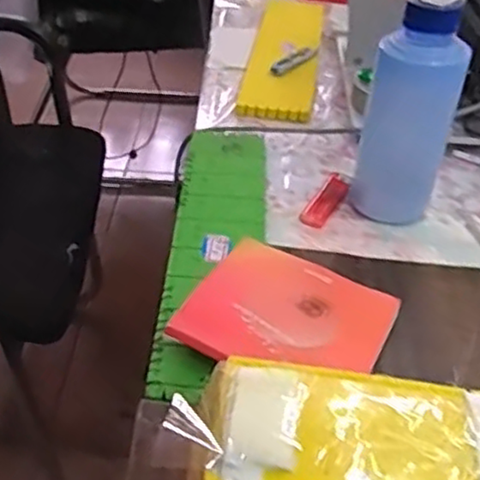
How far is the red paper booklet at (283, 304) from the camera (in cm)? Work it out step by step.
Endpoints: (193, 288), (376, 361)
True size ≈ 13.4 cm
Size in pixels = sqrt((376 - 193)^2 + (361 - 288)^2) = 197 px
Focal length ≈ 680 px
Depth = focal length * true size / size in pixels = 680 * 13.4 / 197 = 46.3 cm
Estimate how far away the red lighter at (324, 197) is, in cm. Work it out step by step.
Endpoints: (343, 177), (306, 225)
True size ≈ 5.4 cm
Size in pixels = sqrt((343 - 306)^2 + (225 - 177)^2) = 61 px
Depth = focal length * true size / size in pixels = 680 * 5.4 / 61 = 60.2 cm
